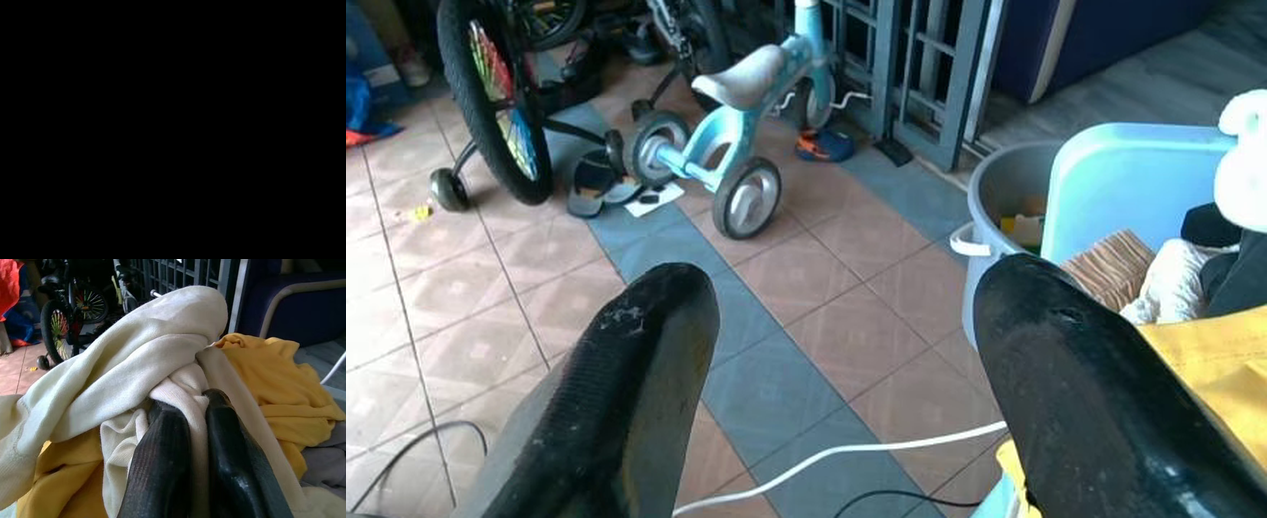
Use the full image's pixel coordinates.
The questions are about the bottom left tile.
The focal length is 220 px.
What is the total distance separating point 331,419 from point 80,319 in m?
1.309

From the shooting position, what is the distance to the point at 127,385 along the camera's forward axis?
85mm

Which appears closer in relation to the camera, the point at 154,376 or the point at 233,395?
the point at 154,376

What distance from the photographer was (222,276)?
85.4cm

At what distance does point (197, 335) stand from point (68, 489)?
3.80 inches

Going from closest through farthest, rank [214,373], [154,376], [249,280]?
[154,376] < [214,373] < [249,280]

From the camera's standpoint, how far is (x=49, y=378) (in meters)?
0.111

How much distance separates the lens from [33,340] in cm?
133.6

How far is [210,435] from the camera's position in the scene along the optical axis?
6.6 centimetres

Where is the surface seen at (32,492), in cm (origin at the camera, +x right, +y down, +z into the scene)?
(-6.3, 4.7, 9.7)

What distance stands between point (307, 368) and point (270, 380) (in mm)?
59

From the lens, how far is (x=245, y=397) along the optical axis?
0.396ft

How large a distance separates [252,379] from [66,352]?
43.84 inches

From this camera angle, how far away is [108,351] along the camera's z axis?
97 millimetres

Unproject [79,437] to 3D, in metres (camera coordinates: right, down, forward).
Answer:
(-0.047, 0.026, 0.108)

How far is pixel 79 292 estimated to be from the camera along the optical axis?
135.0cm

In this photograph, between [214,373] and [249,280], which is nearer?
[214,373]

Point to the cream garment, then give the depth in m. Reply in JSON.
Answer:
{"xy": [135, 361], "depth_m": 0.084}
